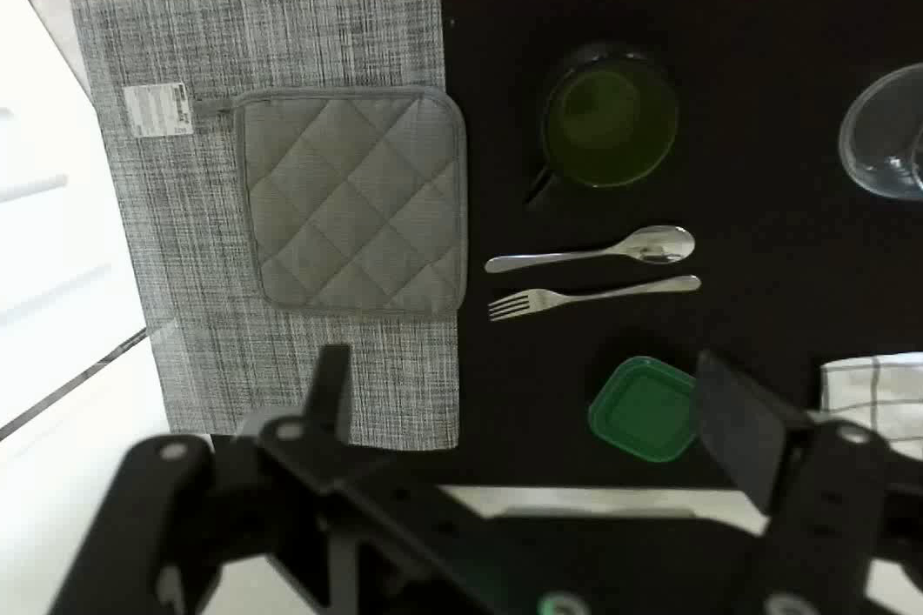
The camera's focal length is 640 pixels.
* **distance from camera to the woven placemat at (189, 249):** 0.625 m
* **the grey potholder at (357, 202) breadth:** 0.204 m
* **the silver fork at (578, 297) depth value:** 0.568 m
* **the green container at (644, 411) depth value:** 0.564 m
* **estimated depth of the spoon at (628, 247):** 0.537 m
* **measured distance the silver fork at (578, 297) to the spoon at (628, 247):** 0.062 m
